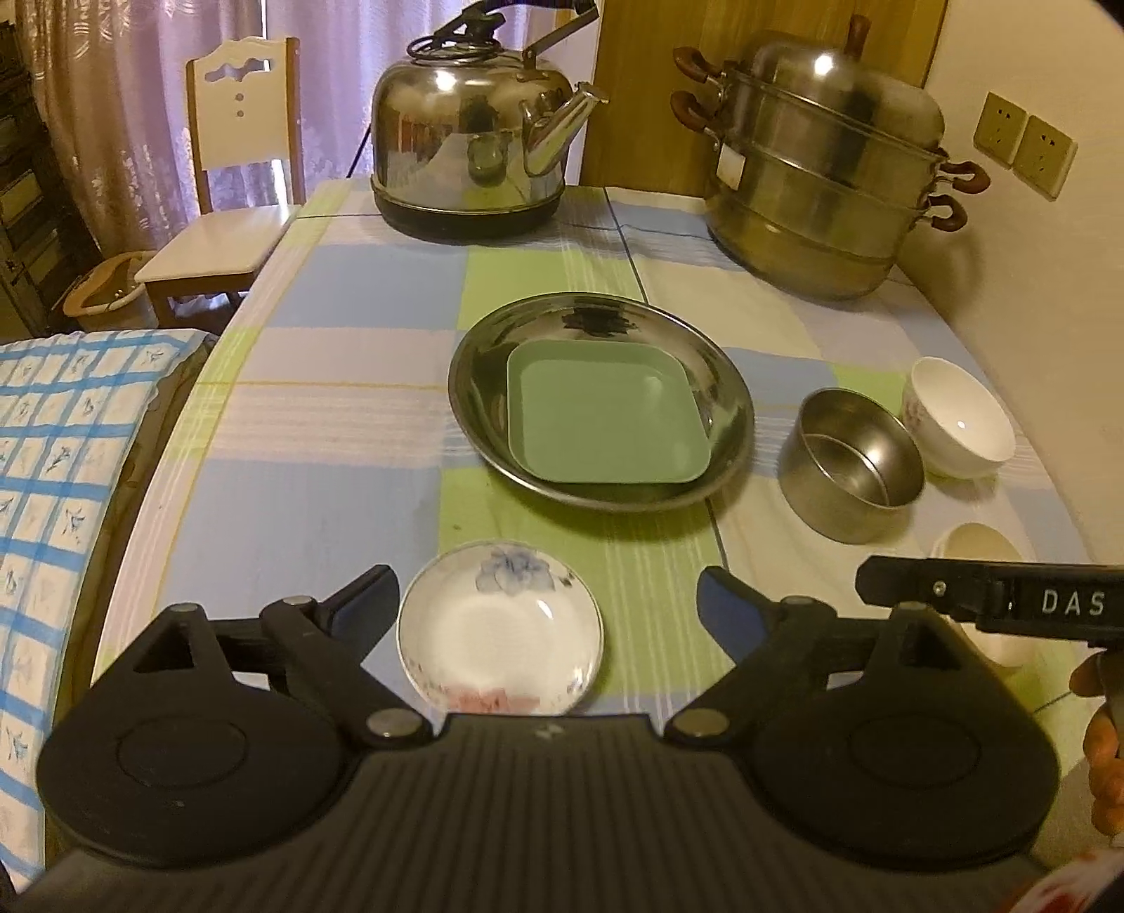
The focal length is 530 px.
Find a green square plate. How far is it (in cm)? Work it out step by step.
Location: (595, 410)
Opposite edges: (508, 410), (698, 412)
Span in the image = √((698 - 508)² + (412 - 410)²) = 190 px
Actual span ≈ 13.8 cm
Distance from the camera = focal length × actual span / span in the image = 530 × 13.8 / 190 = 38.5 cm
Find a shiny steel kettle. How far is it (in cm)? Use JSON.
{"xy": [474, 125], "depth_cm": 43.2}
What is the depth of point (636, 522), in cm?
32.1
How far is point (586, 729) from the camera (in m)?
0.06
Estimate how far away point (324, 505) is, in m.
0.30
